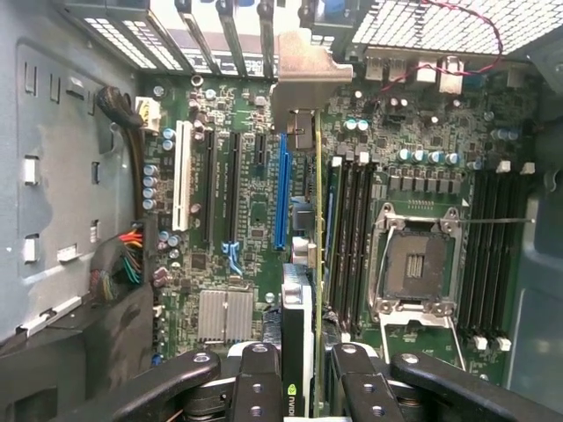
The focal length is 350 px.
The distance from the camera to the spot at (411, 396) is 9.3 centimetres.
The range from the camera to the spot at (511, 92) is 28.1 centimetres.
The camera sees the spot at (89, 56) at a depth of 20.6 centimetres.
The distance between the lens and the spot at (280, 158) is 28.0 centimetres.
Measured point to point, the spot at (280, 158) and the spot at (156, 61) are 11.5 centimetres apart.
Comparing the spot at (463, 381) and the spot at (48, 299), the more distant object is the spot at (48, 299).
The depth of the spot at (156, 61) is 24.5 centimetres.
